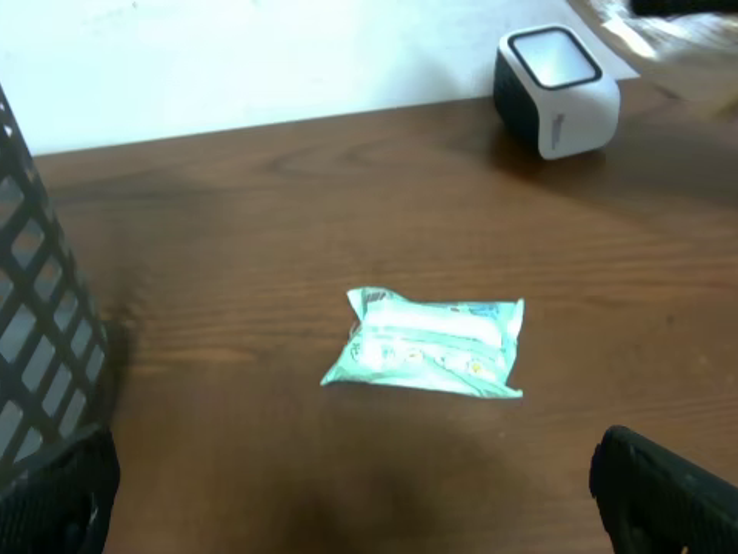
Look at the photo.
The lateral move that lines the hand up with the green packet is 2.0 inches to the right.
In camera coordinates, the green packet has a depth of 12.6 inches.
